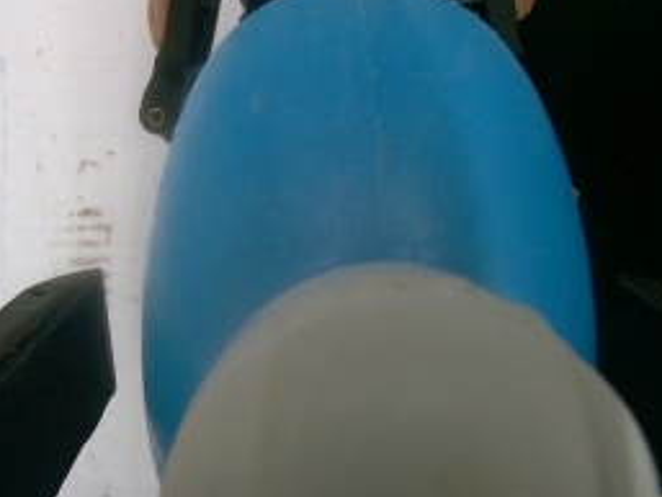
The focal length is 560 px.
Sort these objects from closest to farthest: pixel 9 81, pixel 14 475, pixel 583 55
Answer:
1. pixel 14 475
2. pixel 9 81
3. pixel 583 55

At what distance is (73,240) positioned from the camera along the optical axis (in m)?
0.382

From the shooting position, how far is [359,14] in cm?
8.5

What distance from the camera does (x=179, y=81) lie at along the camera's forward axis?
0.150 m

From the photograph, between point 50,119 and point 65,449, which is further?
point 50,119

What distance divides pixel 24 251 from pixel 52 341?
355 mm

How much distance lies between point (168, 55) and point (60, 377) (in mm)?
100

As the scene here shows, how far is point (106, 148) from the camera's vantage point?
15.02 inches

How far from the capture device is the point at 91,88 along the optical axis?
0.380 meters

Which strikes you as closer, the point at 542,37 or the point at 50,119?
the point at 50,119

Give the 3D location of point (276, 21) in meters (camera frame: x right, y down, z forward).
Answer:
(-0.008, -0.031, 0.078)

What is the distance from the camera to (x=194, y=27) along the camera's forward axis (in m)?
0.145

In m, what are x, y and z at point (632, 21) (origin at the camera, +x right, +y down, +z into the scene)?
(0.238, -0.180, 0.460)

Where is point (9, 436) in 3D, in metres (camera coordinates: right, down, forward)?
(-0.039, 0.023, 0.064)

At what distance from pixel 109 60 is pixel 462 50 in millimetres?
357

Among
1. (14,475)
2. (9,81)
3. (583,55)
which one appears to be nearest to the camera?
(14,475)

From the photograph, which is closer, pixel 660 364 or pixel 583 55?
pixel 660 364

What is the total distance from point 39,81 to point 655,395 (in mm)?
411

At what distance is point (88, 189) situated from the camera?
382mm

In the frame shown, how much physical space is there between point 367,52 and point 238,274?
0.109 feet

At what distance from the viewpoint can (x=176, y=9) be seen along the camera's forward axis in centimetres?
14.4

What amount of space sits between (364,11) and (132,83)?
0.338 meters

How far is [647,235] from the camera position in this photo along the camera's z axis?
17.22 inches
